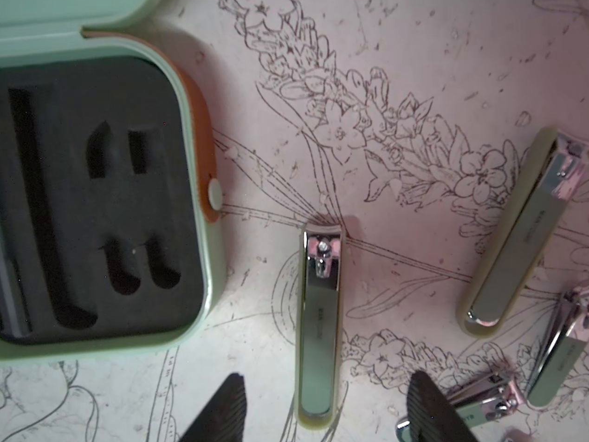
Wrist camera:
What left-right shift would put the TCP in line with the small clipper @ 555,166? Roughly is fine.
0.08 metres right, more or less.
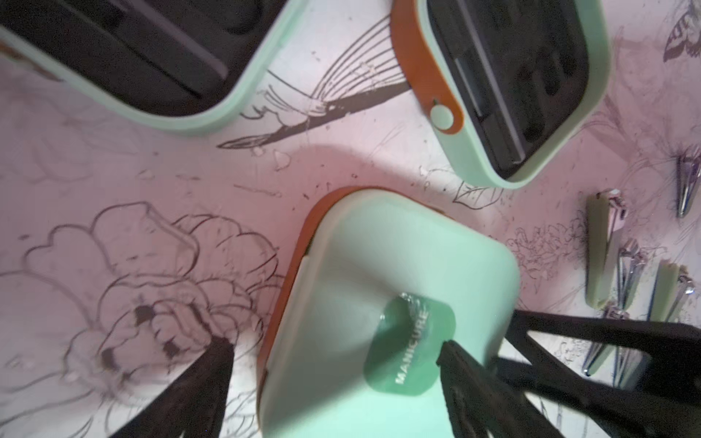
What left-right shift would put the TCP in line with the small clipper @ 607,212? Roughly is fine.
0.18 metres right, more or less.
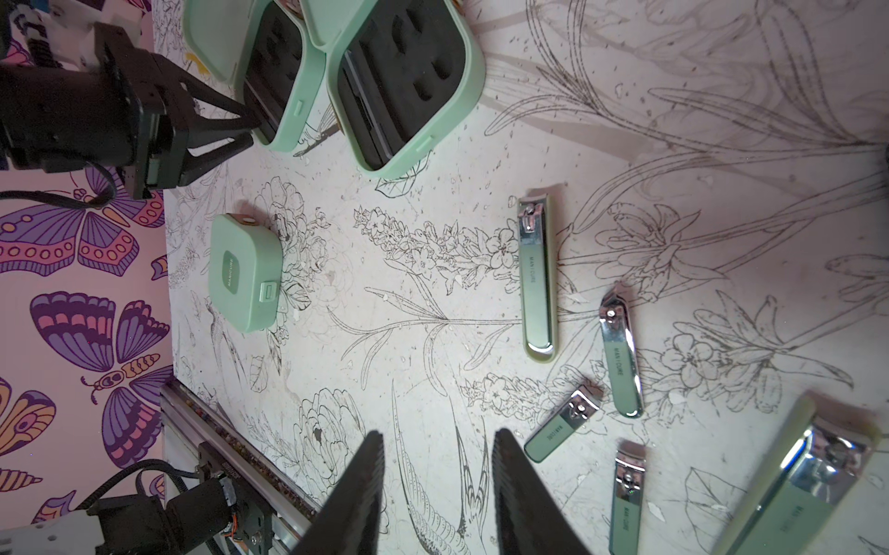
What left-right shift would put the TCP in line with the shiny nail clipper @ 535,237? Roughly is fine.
0.05 metres right, more or less.
